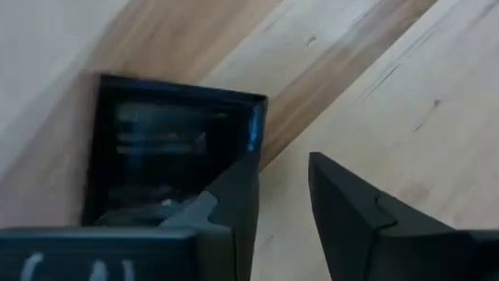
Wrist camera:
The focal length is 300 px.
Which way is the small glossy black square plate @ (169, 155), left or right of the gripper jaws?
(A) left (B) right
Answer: A
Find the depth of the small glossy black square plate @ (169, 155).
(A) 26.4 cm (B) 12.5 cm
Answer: B
